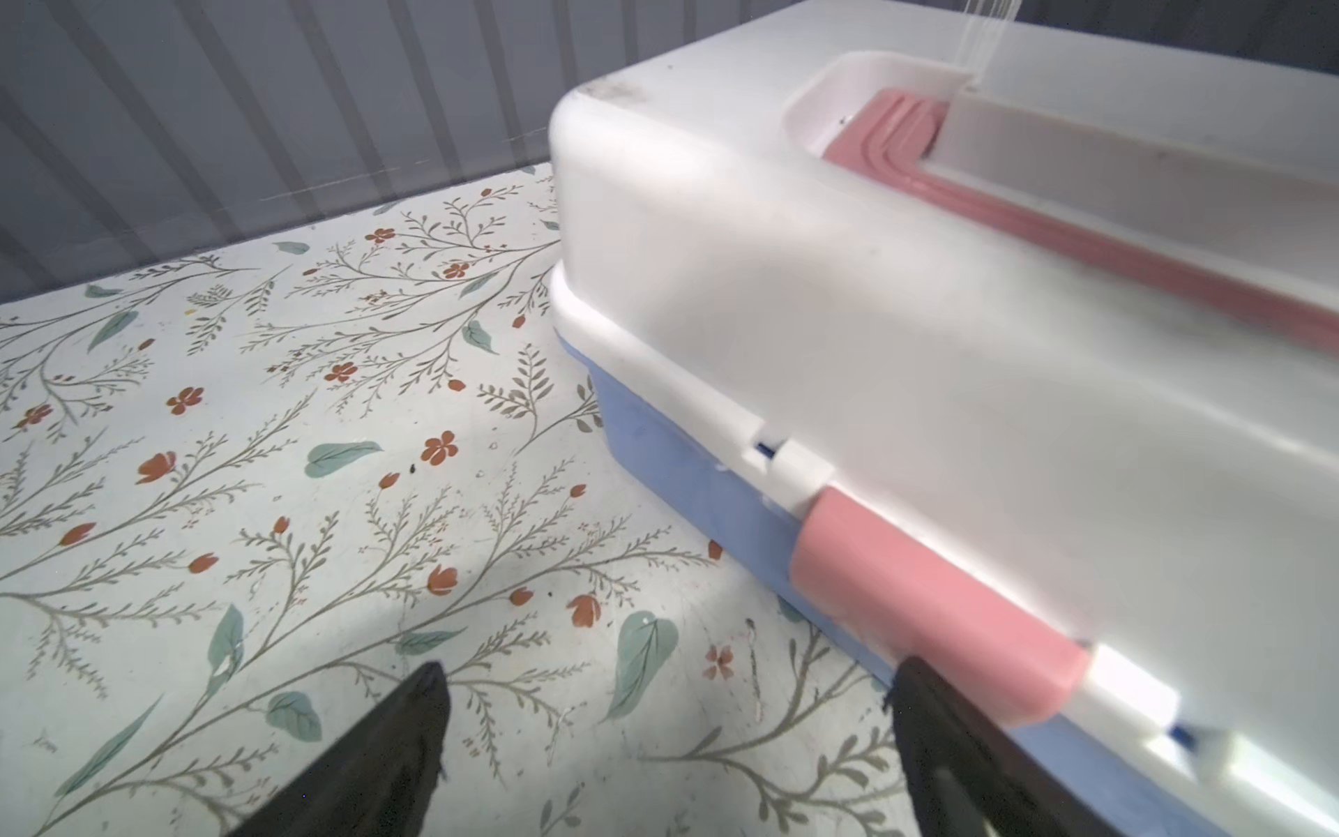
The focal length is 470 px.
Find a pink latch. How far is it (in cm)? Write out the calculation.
Location: (872, 577)
Endpoints: (906, 656), (962, 569)
Size in pixels = √((962 - 906)² + (656 - 569)²) = 103 px
Real size ≈ 2.1 cm
Distance = focal length × real size / size in pixels = 470 × 2.1 / 103 = 9.6 cm
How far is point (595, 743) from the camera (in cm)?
14.4
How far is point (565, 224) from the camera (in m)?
0.12
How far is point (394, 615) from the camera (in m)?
0.17
